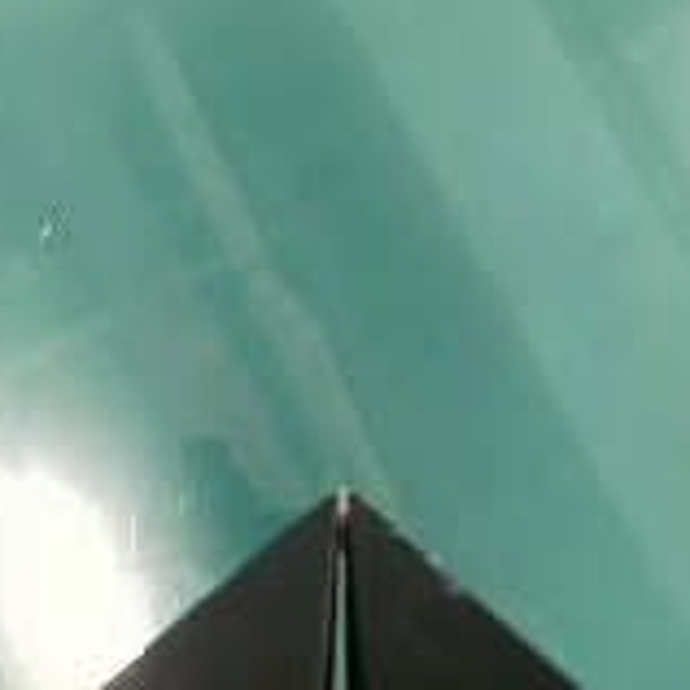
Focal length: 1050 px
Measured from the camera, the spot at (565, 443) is 46.3 cm away.
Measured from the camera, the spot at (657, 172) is 48.9 cm away.
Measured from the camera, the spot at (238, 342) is 45.6 cm away.
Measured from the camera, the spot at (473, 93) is 48.6 cm away.
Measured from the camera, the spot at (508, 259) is 47.4 cm away.
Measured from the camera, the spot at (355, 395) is 45.7 cm away.
